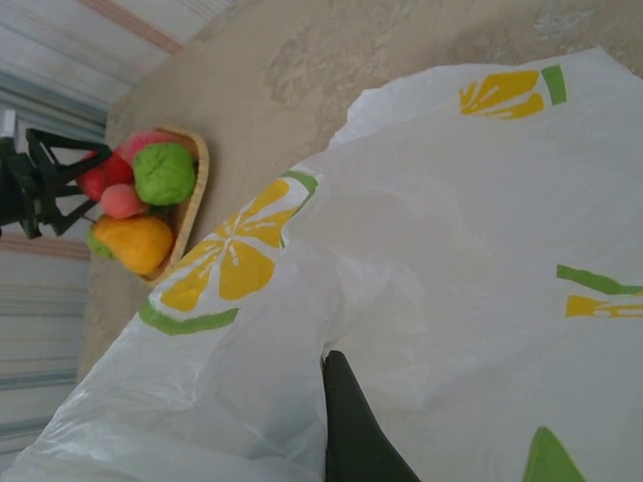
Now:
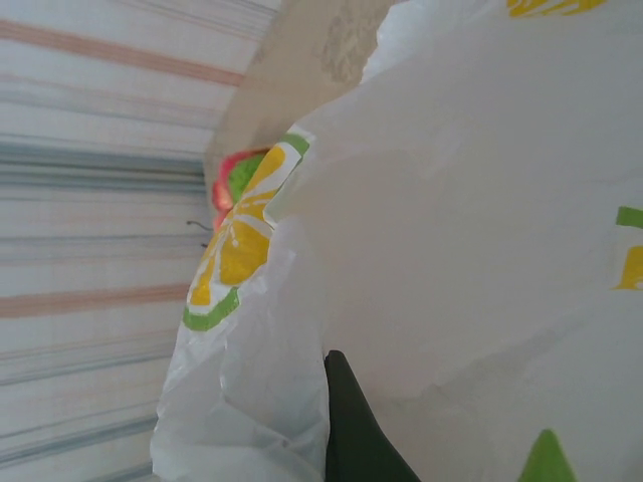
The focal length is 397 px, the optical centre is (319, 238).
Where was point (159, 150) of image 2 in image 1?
[58, 84]
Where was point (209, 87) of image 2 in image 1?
[139, 43]
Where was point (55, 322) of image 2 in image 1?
out of view
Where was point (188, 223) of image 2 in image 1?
hidden
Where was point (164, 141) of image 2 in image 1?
[68, 77]
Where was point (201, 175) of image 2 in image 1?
[102, 125]
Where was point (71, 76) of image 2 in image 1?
out of view
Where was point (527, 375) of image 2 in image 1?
hidden
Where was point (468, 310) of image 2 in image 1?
hidden
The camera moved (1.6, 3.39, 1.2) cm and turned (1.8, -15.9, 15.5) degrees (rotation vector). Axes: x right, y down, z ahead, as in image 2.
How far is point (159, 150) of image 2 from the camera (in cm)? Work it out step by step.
Match in image 1: (58, 84)
Lens distortion: small
With the camera's turn undone = (58, 84) rotated by (-1.8, 15.9, -15.5) degrees = (171, 168)
Parallax in y = 168 − 150 = 18 px
Pixels from centre = 168 − 238 = -70 px
Depth = (focal length × move down − pixels from centre × move ahead) ÷ parallax = (397 × 3.39 − (-70) × 1.2) ÷ 18 = (1345.83 − (-84)) ÷ 18 = 1429.83 ÷ 18 = 79.4 cm
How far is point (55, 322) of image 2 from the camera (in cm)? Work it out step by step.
Match in image 1: out of view, so can't triangulate
Estimated depth ≈ 65.5 cm
